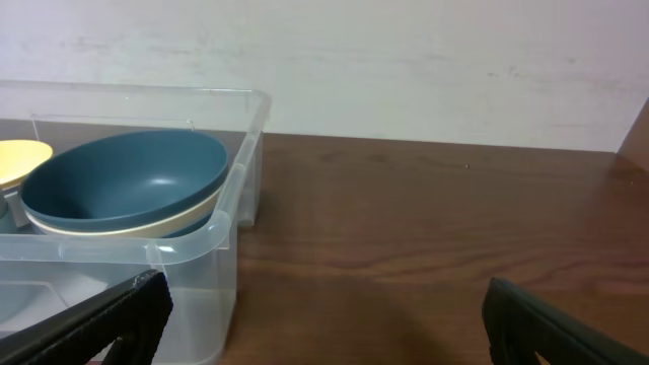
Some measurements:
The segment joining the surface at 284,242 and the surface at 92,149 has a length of two hundred fourteen millimetres.
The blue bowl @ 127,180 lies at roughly three hundred fifty-four millimetres from the camera.
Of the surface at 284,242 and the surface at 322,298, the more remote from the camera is the surface at 284,242.
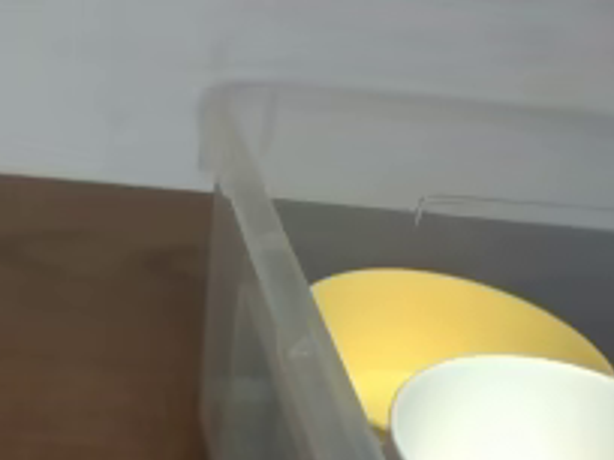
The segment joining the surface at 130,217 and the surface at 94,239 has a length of thirty-eight millimetres.
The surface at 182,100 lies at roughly five hundred ninety-seven millimetres from the camera.
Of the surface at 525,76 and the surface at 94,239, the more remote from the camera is the surface at 525,76.
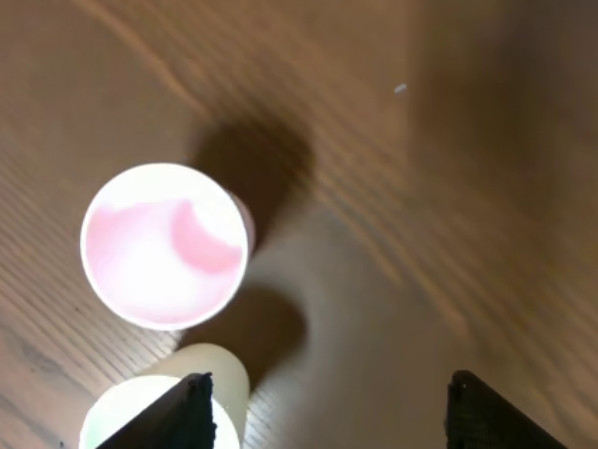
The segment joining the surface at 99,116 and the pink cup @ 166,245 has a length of ninety-five millimetres.
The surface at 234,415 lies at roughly two hundred thirty-four millimetres from the camera.
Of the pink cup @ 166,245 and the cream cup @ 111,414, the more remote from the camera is the pink cup.
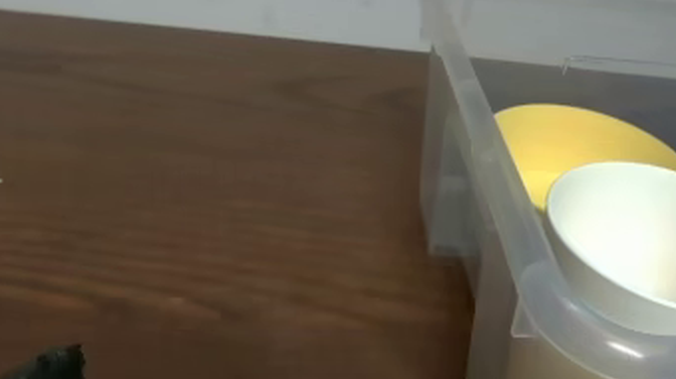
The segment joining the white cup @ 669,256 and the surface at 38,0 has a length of five hundred eighty-one millimetres.
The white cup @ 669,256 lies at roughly two hundred twenty-six millimetres from the camera.
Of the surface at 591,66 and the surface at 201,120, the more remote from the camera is the surface at 201,120.
